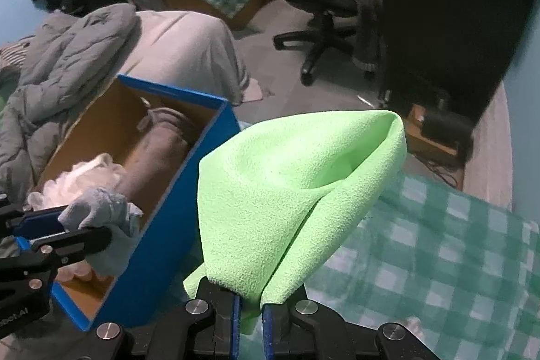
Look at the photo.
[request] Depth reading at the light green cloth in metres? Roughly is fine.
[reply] roughly 0.09 m
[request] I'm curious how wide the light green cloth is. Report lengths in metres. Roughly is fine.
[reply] roughly 0.06 m
